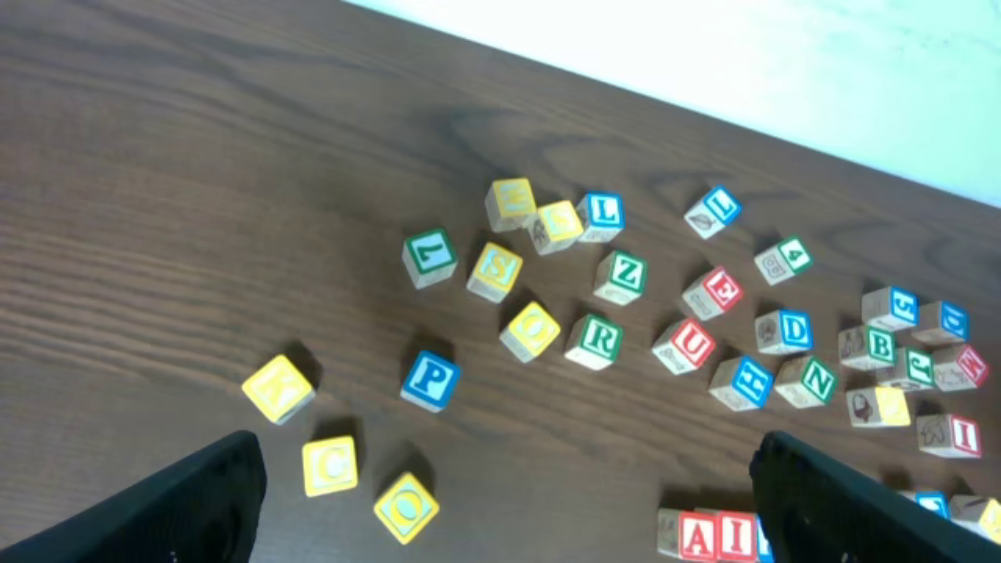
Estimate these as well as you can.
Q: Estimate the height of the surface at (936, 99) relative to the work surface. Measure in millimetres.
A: 97
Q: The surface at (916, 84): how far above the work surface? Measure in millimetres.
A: 105
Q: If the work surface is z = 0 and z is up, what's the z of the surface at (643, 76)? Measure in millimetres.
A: 19
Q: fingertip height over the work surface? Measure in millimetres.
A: 272
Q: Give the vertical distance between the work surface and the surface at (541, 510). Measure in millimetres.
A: 0
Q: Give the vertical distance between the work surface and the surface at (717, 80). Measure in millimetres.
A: 42
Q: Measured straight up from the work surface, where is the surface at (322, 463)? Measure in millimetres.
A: 30
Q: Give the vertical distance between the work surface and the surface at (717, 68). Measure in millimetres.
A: 54
